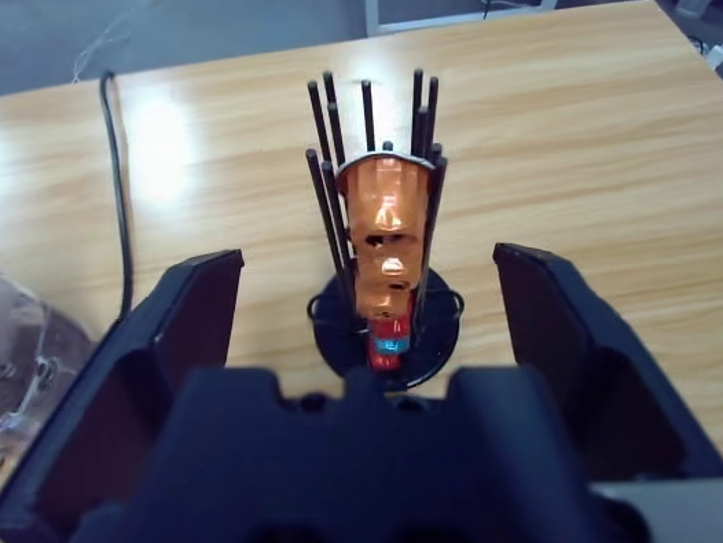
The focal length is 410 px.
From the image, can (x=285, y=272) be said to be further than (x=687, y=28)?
No

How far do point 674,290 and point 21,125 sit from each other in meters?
0.66

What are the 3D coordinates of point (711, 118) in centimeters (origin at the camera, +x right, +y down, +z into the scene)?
(34.8, -15.2, 39.9)

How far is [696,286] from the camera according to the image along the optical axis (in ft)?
1.04

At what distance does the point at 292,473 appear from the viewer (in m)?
0.05

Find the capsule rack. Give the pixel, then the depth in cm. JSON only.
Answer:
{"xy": [382, 289], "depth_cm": 17.4}

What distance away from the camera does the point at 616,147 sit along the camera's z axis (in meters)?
0.39

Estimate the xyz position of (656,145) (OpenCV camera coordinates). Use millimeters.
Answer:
(281, -121, 386)

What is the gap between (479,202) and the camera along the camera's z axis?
0.37 meters

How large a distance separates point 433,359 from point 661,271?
201 mm

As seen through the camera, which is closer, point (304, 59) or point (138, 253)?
point (138, 253)

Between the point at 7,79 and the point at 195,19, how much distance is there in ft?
2.76

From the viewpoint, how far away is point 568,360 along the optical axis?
84mm

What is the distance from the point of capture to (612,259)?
33.2 cm

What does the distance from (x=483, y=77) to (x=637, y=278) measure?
26.3 centimetres

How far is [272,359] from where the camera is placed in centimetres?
30.9

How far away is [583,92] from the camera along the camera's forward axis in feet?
1.39

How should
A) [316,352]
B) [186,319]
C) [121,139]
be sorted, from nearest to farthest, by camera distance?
[186,319], [316,352], [121,139]
